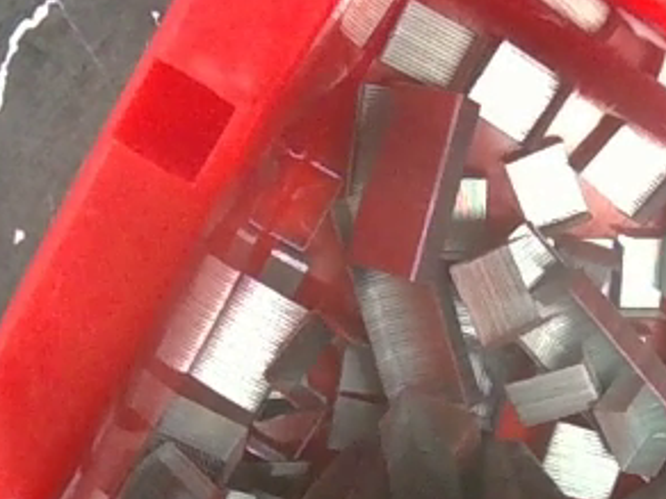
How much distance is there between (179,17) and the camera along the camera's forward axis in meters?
0.07

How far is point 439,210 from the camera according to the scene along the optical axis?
0.14 meters

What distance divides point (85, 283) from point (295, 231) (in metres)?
0.07

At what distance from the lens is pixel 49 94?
15.5cm

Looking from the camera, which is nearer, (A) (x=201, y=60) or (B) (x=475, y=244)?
(A) (x=201, y=60)

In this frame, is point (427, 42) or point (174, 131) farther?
point (427, 42)

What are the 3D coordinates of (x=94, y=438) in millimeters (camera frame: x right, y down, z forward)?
(-19, 16, 83)

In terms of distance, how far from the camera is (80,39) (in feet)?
0.50

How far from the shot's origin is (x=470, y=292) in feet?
0.47

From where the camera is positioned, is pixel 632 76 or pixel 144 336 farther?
pixel 632 76

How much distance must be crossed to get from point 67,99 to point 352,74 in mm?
44

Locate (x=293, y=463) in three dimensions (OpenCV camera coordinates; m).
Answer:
(-0.006, 0.033, 0.154)

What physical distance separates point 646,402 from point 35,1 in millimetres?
108

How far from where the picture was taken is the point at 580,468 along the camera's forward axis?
14.8cm

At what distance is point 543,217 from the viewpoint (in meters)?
0.15

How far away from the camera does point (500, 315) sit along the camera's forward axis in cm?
14.3

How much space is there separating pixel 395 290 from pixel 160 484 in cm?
4.5

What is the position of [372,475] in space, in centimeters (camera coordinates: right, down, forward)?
(0.5, 3.0, 12.9)

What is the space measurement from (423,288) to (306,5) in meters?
0.07

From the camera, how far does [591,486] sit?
0.487 feet
